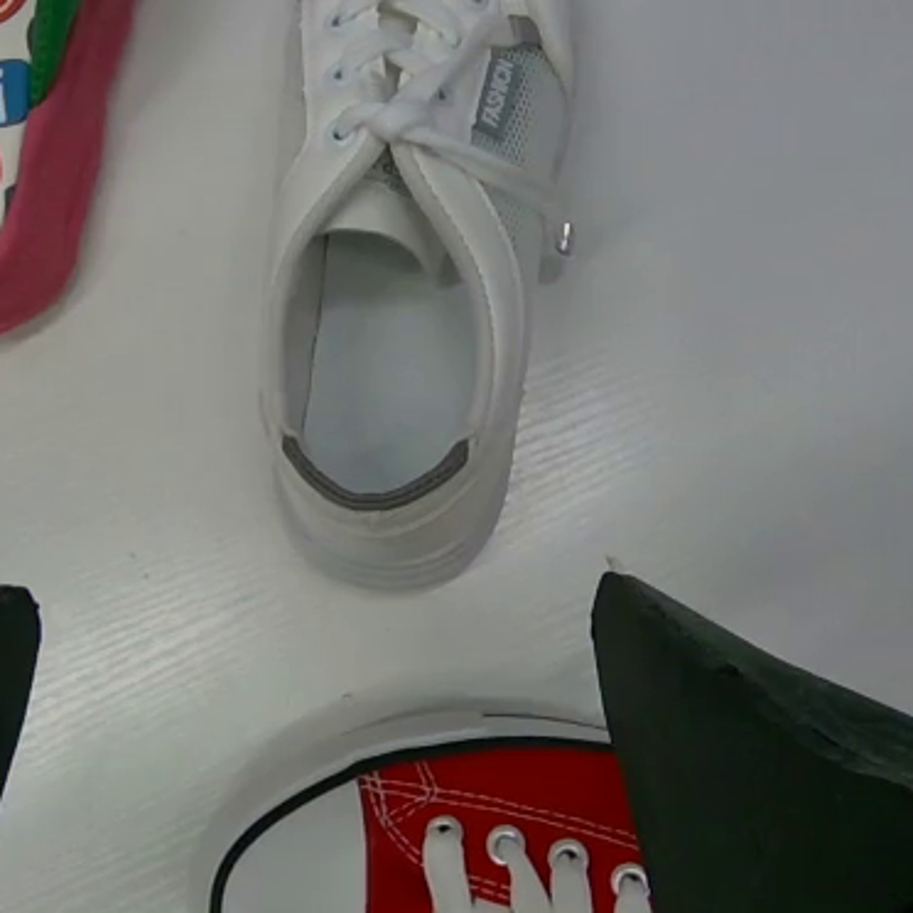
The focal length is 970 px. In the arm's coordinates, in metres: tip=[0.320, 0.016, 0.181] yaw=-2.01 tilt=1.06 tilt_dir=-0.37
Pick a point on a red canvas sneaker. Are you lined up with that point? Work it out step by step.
Red canvas sneaker: pixel (425, 887)
Going straight down, the gripper lands at: (394, 628)
Gap right in the image ~ 0.010 m
Gap up in the image ~ -0.067 m
Image right, in the arm's axes = (cos(yaw), sin(yaw)) = (cos(-2.01), sin(-2.01)) = (-0.425, -0.905)
Image up, in the arm's axes = (-sin(yaw), cos(yaw)) = (0.905, -0.425)
Move = gap right * image right + gap up * image up = 0.010 * (-0.425, -0.905) + (-0.067) * (0.905, -0.425) = (-0.065, 0.019) m
Target = tip + move = (0.320, 0.016) + (-0.065, 0.019) = (0.255, 0.035) m
Length of the move = sqrt((-0.065)**2 + 0.019**2) = 0.068 m
Lined up (within 0.02 m)? 0.068 >= 0.02, so no
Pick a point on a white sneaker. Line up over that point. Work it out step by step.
White sneaker: pixel (430, 42)
Going straight down, the gripper lands at: (394, 628)
Gap right in the image ~ 0.018 m
Gap up in the image ~ 0.152 m
Image right, in the arm's axes = (cos(yaw), sin(yaw)) = (cos(-2.01), sin(-2.01)) = (-0.425, -0.905)
Image up, in the arm's axes = (-sin(yaw), cos(yaw)) = (0.905, -0.425)
Move = gap right * image right + gap up * image up = 0.018 * (-0.425, -0.905) + 0.152 * (0.905, -0.425) = (0.130, -0.081) m
Target = tip + move = (0.320, 0.016) + (0.130, -0.081) = (0.450, -0.065) m
Length of the move = sqrt(0.130**2 + (-0.081)**2) = 0.153 m
Lined up before the move (within 0.02 m)? 0.153 >= 0.02, so no
